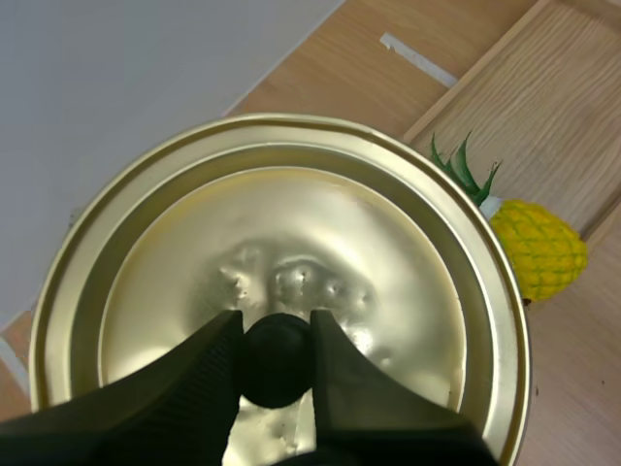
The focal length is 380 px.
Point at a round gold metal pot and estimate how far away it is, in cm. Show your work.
Pixel: (255, 214)
Edges: (61, 249), (520, 303)
Span in pixels = sqrt((520 - 61)**2 + (303 - 249)**2) = 462 px
True span ~ 16.3 cm
Depth = focal length * true span / span in pixels = 380 * 16.3 / 462 = 13.4 cm
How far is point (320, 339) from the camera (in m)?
0.10
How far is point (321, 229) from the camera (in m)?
0.15
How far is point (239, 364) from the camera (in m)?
0.12
